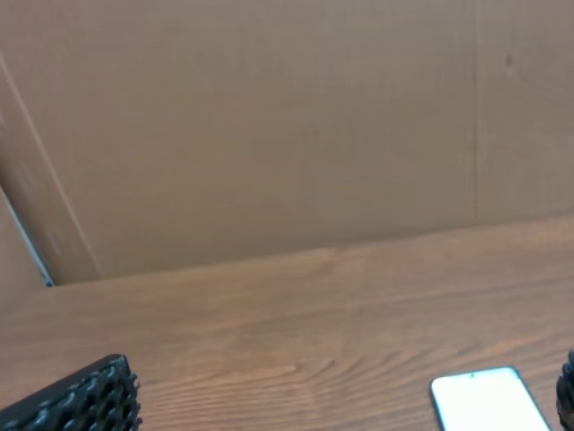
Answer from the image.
Please report the up or down distance, in the wrist camera image, between the gripper's pointing line and the phone.
Answer:
down 7.7 inches
Is the gripper going to be short of the phone even after moving 11 inches in the direction it points? Write 1 for yes and 0 for no.
Answer:
0
